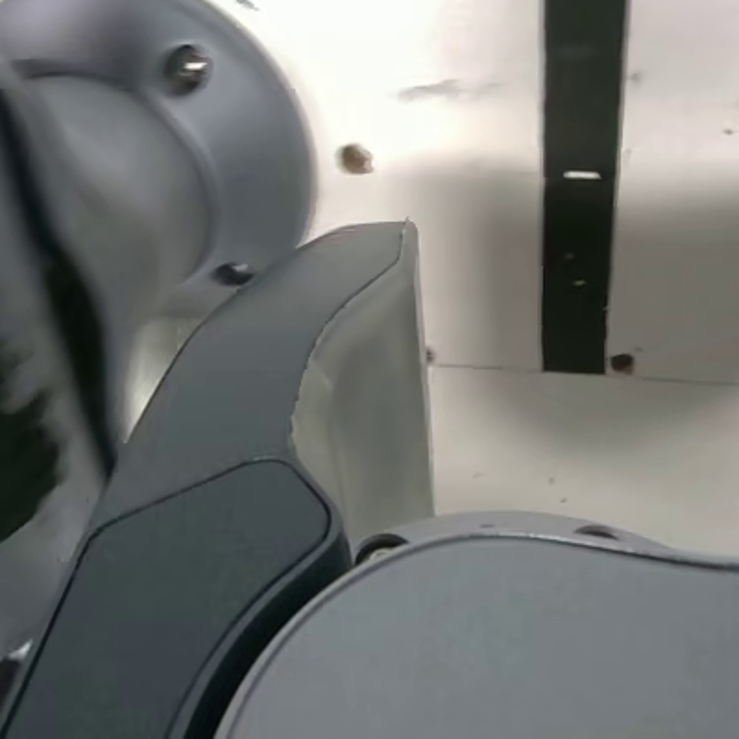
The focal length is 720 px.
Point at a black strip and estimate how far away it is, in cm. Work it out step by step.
Pixel: (584, 111)
Opposite edges: (542, 113), (621, 113)
Apparent size = 621 − 542 = 79 px
True size ≈ 2.0 cm
Depth = focal length × true size ÷ apparent size = 720 × 2.0 ÷ 79 = 18.2 cm
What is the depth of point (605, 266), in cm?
20.8
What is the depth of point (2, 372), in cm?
12.2
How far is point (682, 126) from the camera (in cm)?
18.1
